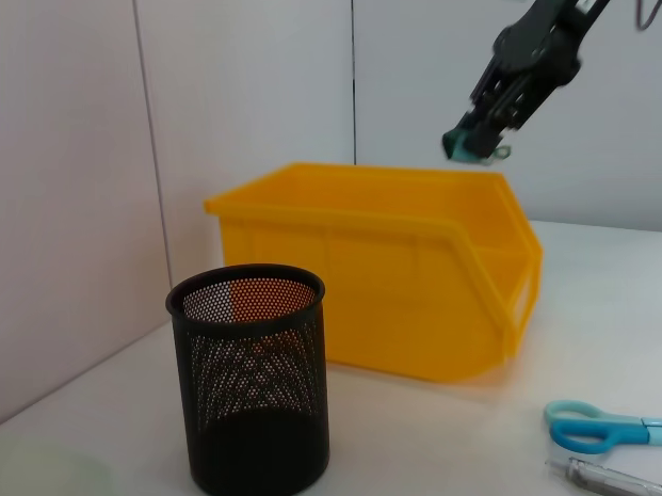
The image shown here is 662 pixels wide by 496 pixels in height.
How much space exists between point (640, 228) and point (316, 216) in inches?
20.31

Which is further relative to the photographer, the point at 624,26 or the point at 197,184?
the point at 624,26

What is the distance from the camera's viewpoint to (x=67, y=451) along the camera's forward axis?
1.251 ft

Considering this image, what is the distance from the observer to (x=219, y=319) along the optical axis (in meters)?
0.373

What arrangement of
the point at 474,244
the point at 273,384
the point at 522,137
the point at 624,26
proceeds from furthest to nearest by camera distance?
the point at 522,137, the point at 624,26, the point at 474,244, the point at 273,384

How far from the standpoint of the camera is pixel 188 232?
557 mm

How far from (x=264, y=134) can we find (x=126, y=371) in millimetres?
287

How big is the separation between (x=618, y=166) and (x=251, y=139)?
435 mm

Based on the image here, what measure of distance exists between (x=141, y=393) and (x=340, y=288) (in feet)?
0.502

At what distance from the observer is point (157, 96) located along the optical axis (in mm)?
499

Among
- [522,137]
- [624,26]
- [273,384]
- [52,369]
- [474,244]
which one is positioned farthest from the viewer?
[522,137]

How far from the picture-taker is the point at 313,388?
13.37 inches

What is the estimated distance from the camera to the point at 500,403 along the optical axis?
41.7 cm

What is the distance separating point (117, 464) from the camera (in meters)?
0.368

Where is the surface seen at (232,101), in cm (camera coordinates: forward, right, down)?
(59.4, -8.9, -13.3)

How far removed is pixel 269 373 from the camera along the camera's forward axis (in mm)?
316

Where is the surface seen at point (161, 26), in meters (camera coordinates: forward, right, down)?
(0.493, -0.128, -0.167)

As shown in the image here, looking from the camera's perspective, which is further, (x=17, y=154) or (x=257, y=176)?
(x=257, y=176)

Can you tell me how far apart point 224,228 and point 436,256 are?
5.98 inches

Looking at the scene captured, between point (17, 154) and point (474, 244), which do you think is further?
point (474, 244)

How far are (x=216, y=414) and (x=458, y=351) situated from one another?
177 mm

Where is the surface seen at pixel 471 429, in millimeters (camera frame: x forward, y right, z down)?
(390, 84, 109)

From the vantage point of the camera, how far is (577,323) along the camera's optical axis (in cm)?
52.5
